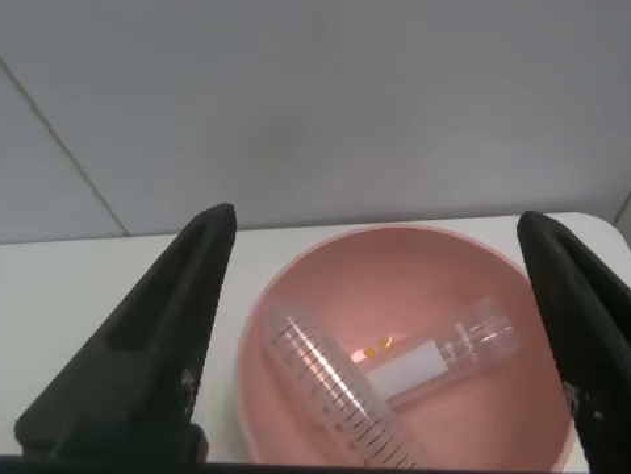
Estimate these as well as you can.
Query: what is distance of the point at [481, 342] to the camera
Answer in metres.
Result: 0.222 m from the camera.
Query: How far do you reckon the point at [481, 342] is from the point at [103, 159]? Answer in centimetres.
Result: Approximately 27.3 cm.
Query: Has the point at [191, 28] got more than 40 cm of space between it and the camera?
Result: nope
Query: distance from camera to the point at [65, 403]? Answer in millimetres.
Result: I'd say 68 mm.
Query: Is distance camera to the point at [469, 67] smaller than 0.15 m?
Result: nope
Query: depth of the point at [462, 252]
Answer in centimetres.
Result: The depth is 22.5 cm.
